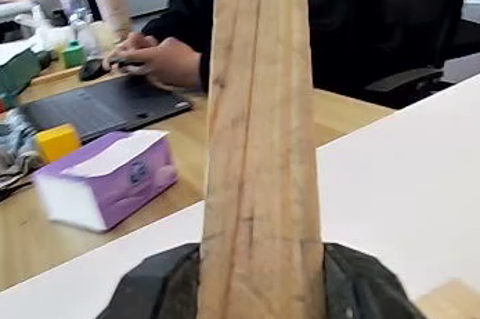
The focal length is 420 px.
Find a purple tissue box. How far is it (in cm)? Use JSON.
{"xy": [103, 182], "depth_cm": 44.8}
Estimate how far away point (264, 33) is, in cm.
11.8
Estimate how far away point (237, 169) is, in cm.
10.1
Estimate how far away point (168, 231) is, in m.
0.413
